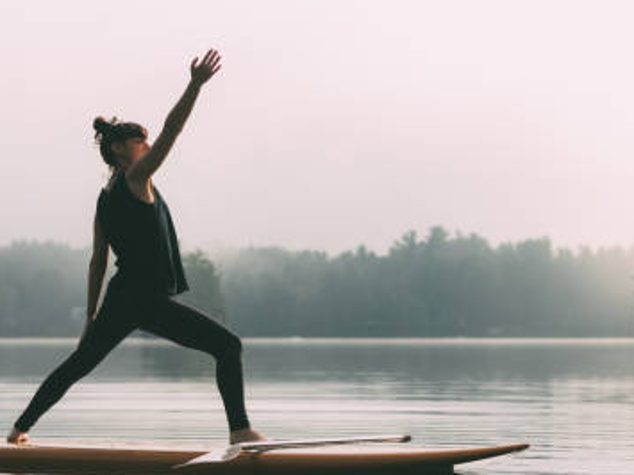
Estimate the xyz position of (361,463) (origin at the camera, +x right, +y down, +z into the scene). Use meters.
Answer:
(0.31, 1.55, 10.88)

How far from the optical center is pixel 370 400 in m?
26.5

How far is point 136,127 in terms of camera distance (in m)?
10.5

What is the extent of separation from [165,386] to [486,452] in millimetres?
24374

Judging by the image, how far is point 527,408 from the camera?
78.8 ft

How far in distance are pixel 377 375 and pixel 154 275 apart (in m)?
33.3

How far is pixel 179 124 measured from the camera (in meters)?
9.57

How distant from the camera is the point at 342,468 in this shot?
1090 centimetres

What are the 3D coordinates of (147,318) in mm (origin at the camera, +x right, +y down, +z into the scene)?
(-1125, 539, 10520)

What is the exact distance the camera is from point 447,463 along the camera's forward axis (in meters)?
11.0

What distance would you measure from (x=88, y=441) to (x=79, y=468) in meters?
0.64

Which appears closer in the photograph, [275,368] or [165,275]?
[165,275]

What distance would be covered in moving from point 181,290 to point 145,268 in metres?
0.36

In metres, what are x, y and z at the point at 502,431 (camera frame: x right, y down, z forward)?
(2.08, 2.17, 17.76)

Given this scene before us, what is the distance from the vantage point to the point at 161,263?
10459 mm

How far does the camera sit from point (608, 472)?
12.3m

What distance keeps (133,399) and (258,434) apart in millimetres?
17154

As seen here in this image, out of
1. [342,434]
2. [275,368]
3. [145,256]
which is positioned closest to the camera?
[145,256]

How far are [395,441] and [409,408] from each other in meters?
12.7

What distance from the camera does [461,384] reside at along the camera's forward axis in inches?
1427

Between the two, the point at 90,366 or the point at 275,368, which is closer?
the point at 90,366

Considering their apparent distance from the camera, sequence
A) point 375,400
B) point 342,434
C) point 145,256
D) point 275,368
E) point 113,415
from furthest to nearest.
point 275,368, point 375,400, point 113,415, point 342,434, point 145,256

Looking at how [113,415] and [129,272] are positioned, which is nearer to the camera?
[129,272]
